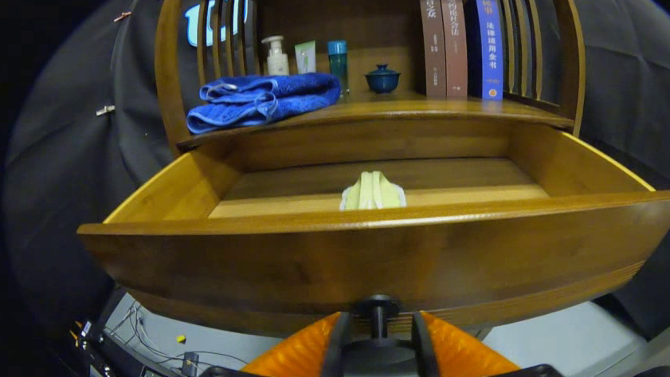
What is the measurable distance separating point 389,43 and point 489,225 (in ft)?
1.875

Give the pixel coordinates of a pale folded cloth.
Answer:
(374,191)

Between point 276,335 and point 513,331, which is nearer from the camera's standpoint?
point 276,335

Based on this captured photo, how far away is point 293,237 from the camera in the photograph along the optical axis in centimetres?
11.4

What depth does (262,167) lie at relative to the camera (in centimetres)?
43.8

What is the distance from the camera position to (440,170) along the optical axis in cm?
35.9

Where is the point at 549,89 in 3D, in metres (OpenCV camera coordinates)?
(0.320, -0.196, 0.277)

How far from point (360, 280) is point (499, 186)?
0.282 m

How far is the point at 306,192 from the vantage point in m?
0.357

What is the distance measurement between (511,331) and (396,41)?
3.320 feet

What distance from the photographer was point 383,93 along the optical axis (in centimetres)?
46.4

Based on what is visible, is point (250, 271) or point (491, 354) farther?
point (250, 271)

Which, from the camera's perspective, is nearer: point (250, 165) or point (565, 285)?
point (565, 285)

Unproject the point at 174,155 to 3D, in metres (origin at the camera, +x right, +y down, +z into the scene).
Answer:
(-0.226, -0.057, 0.311)

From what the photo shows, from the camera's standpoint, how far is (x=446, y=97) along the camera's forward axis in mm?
387

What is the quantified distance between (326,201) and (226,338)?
2.699 ft

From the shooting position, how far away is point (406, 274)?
0.118 meters

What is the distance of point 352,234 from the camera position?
10.9cm

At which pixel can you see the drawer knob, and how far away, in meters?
[378,308], 0.125 meters
